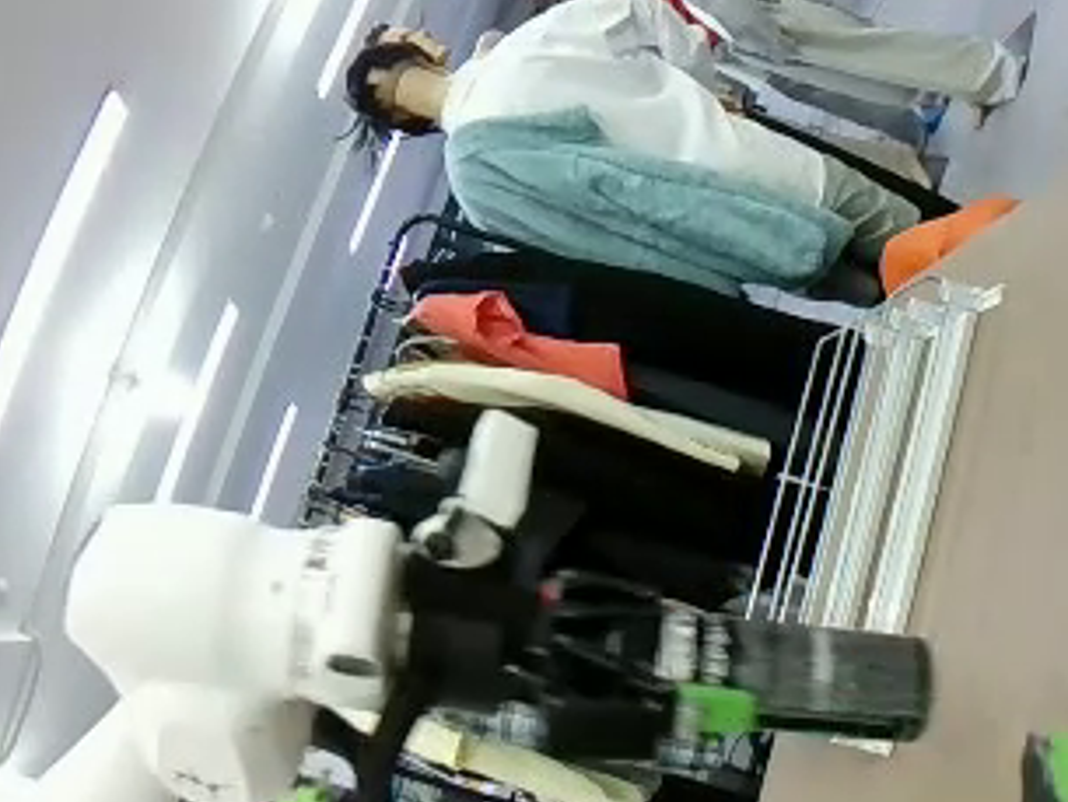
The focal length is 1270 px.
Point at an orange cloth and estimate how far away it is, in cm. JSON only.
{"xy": [481, 323], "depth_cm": 198.6}
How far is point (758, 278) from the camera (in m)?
2.27
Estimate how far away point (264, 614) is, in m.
0.59
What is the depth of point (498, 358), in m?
1.96
